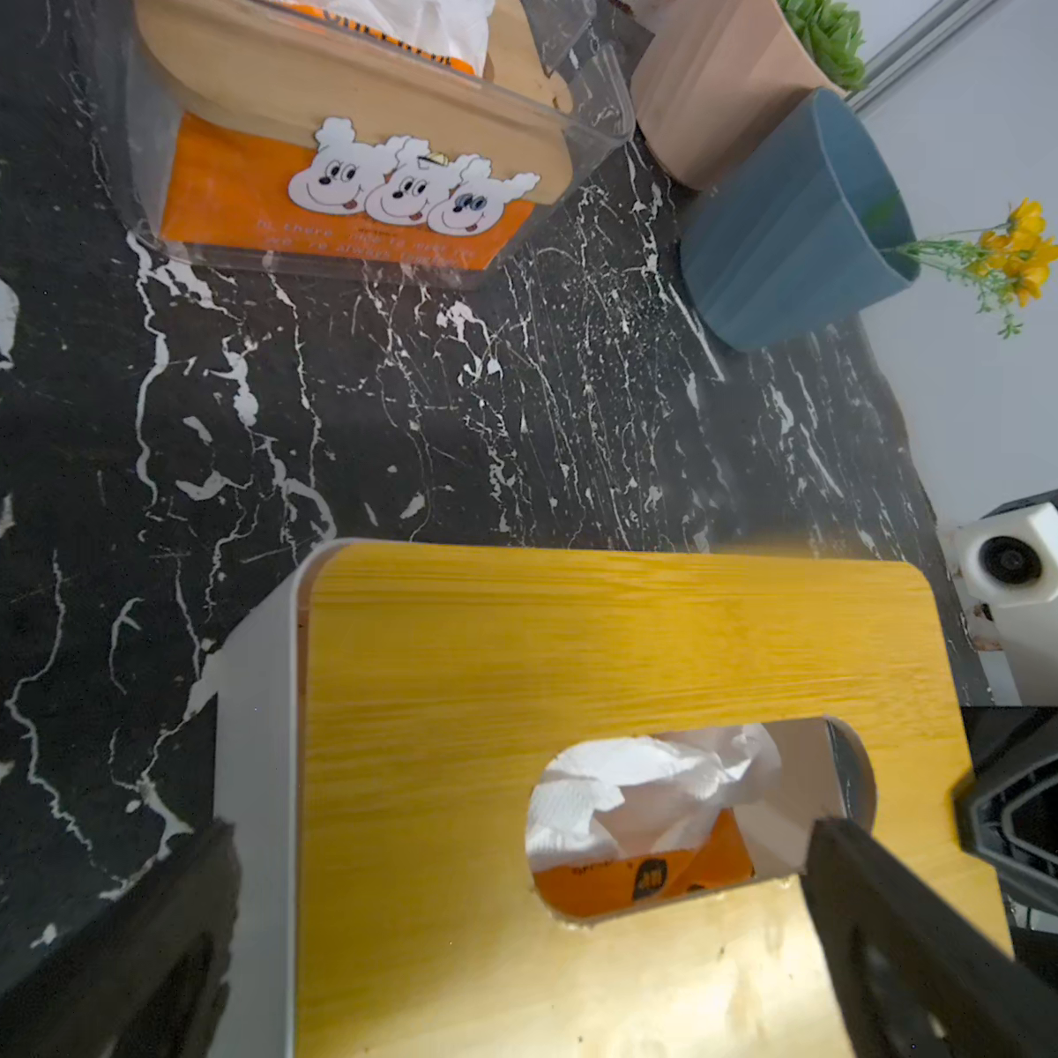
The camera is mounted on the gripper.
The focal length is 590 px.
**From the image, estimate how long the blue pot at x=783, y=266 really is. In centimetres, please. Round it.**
16

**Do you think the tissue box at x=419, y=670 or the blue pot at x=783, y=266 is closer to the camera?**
tissue box

